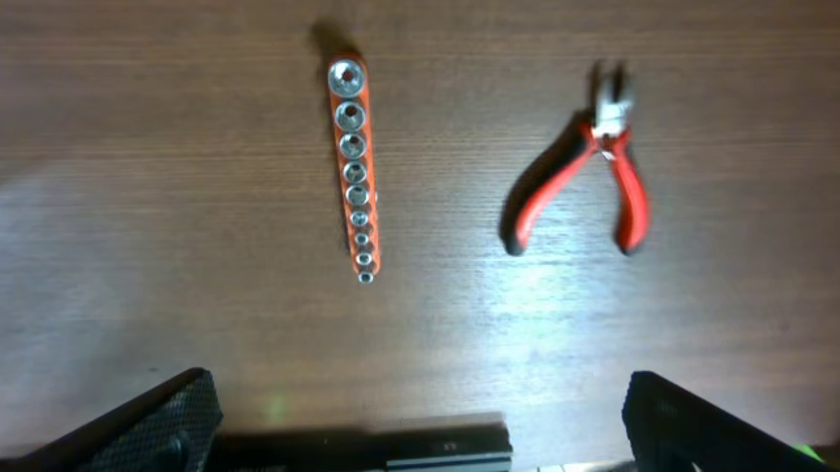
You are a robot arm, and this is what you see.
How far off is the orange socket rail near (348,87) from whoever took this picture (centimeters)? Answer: That's 19cm.
